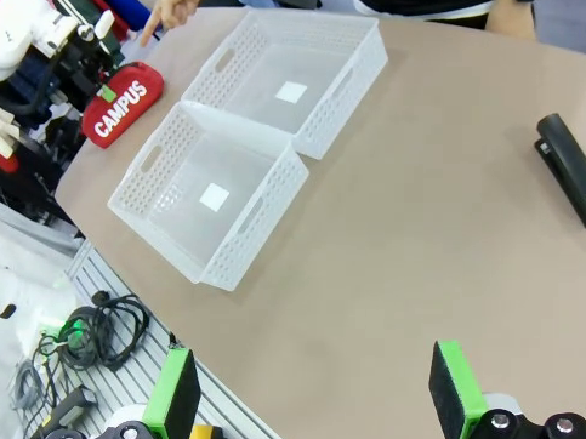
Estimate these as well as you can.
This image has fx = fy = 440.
- Point to the stapler.
- x=573, y=167
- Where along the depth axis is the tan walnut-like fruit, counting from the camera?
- This photo doesn't show any tan walnut-like fruit.
- What is the depth value of pixel x=70, y=175?
- 987 mm
- Tell me the distance between pixel x=73, y=66 and pixel x=455, y=167.
- 774 mm
